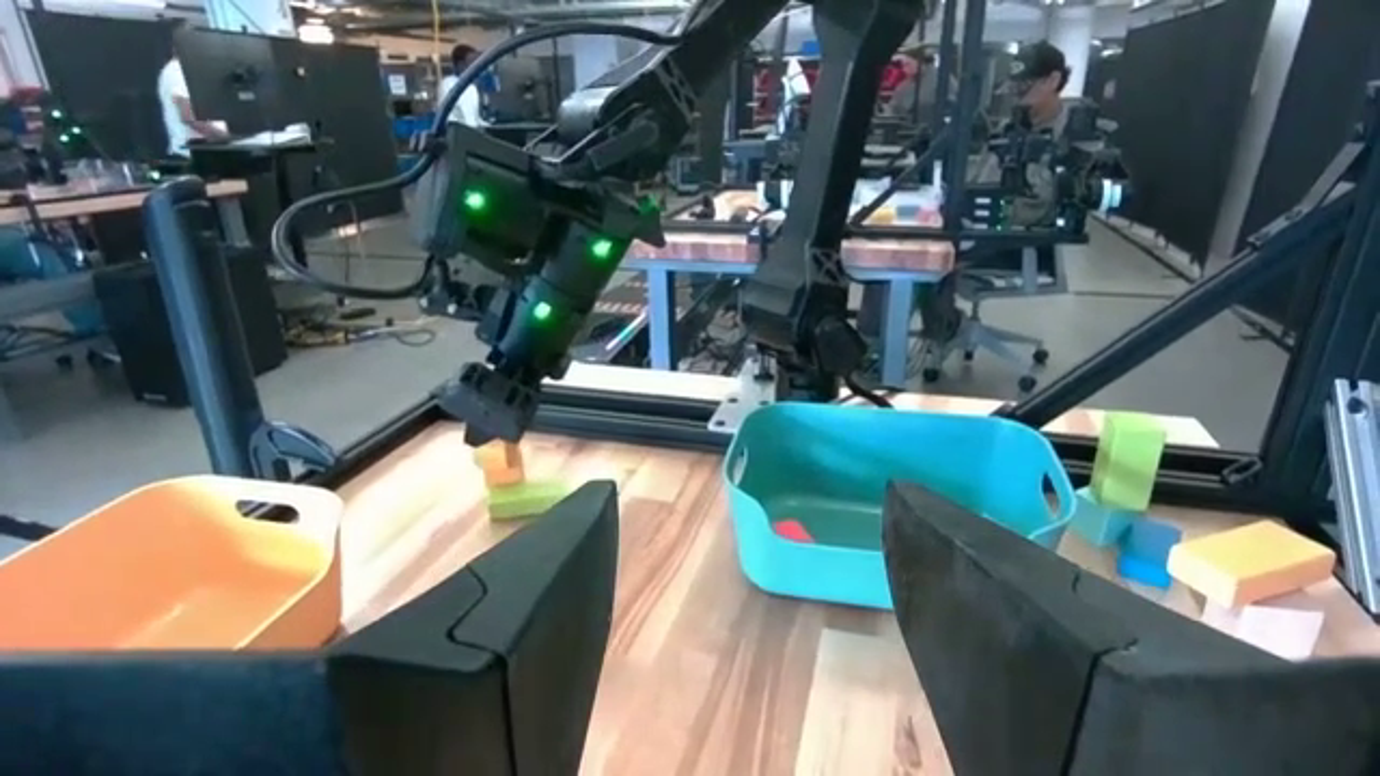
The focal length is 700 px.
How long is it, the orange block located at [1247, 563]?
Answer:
Best guess, 0.062 metres.
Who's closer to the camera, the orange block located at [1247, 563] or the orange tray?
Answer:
It's the orange block.
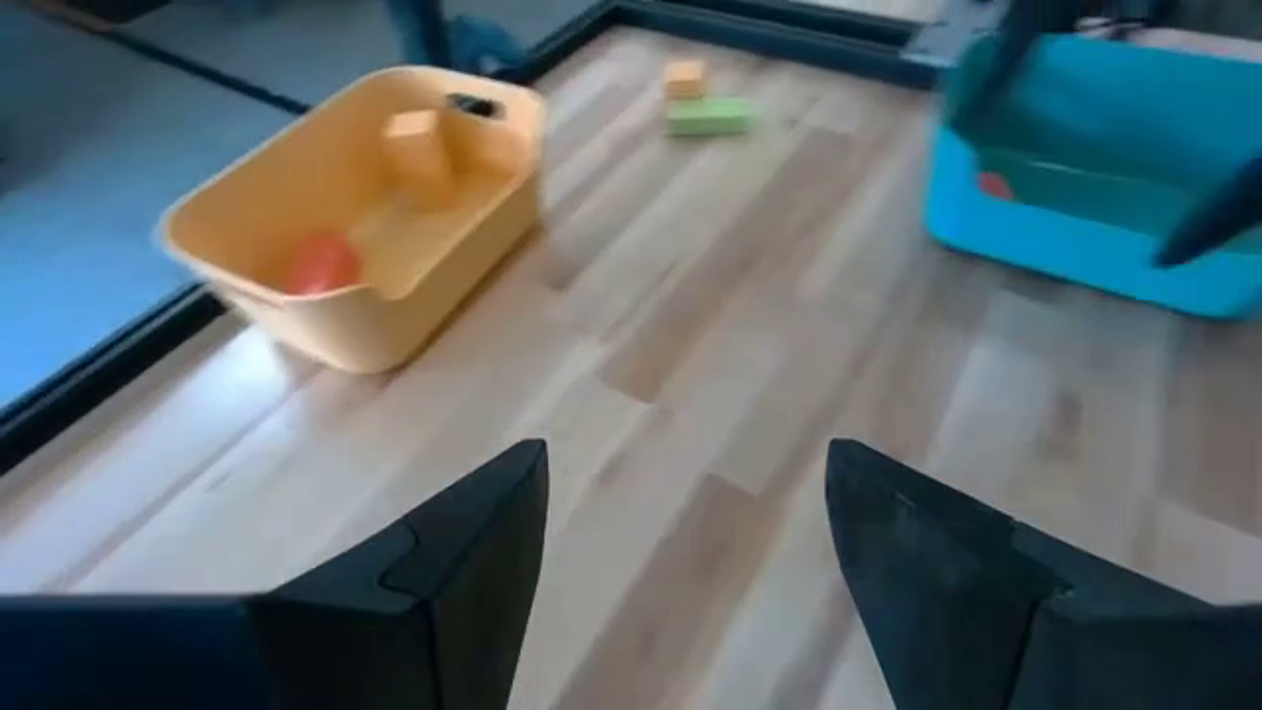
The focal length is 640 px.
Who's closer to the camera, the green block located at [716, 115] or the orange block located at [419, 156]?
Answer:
It's the orange block.
